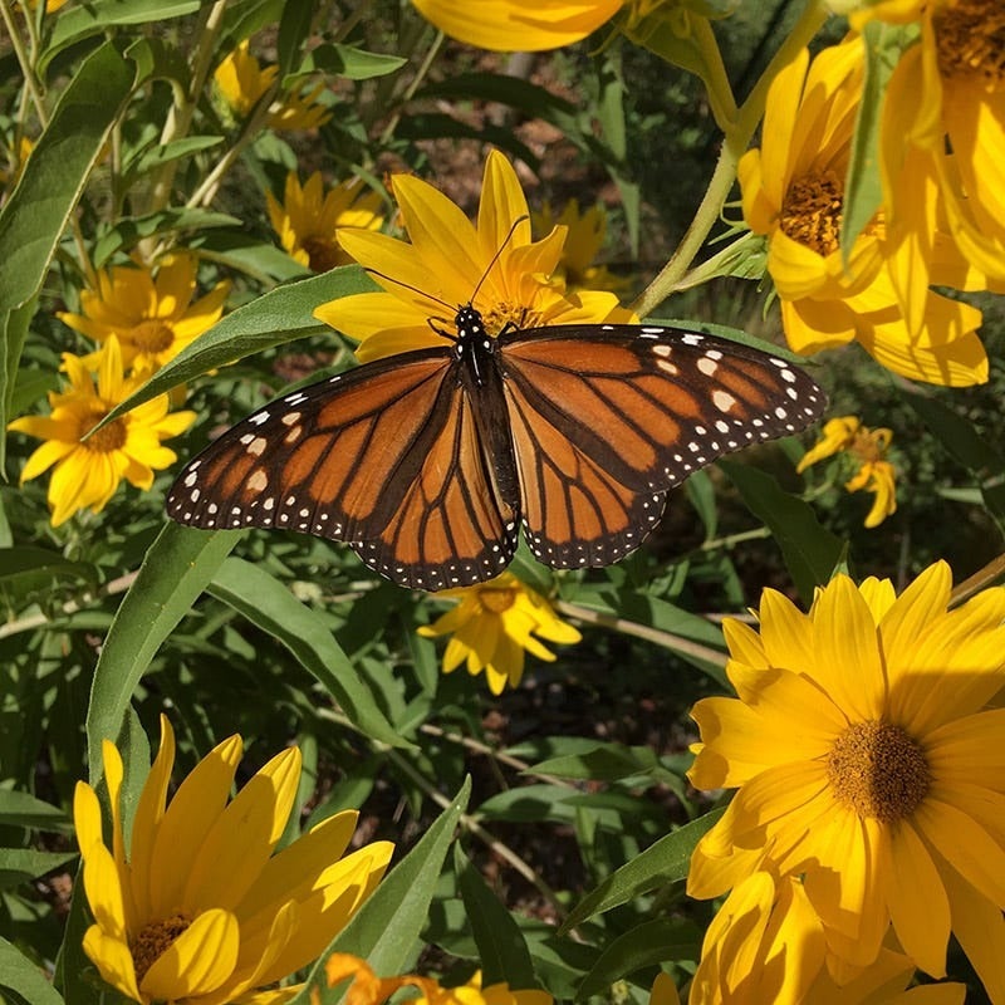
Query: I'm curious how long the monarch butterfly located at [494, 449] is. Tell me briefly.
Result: Best guess, 10 cm.
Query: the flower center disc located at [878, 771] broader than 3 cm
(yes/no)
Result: no
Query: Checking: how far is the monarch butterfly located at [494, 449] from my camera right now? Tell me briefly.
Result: Looks like 26 cm.
